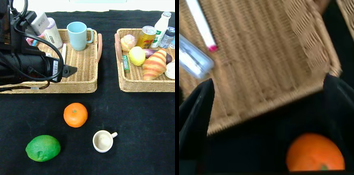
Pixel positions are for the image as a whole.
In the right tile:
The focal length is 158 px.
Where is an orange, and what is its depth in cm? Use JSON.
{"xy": [315, 153], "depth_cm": 19.2}
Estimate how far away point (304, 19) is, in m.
0.222
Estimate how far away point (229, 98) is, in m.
0.239
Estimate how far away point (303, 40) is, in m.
0.241
